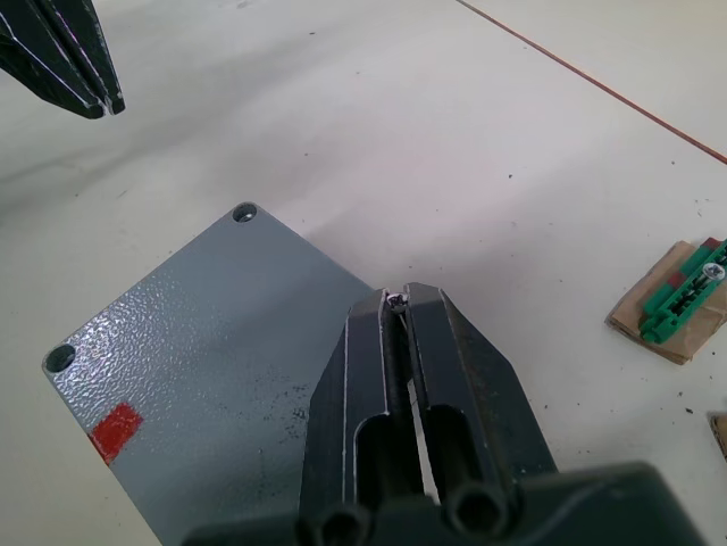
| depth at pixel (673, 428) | 15 cm |
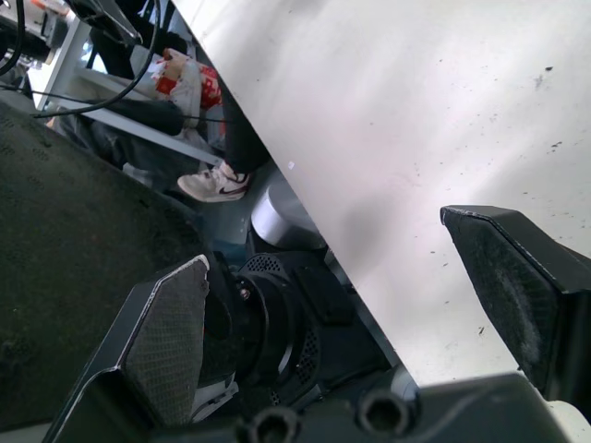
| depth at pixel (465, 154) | 18 cm |
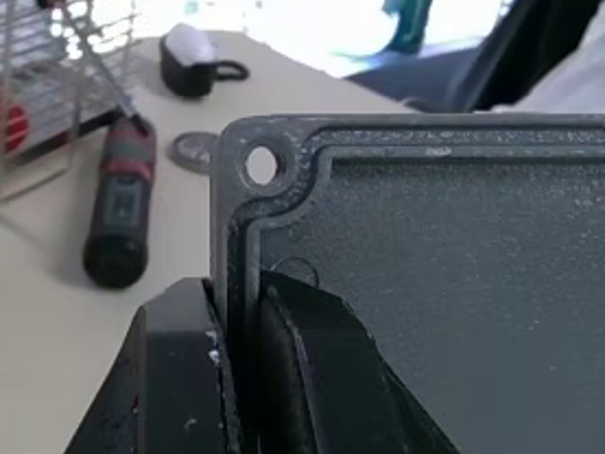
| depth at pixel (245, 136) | 10 cm |
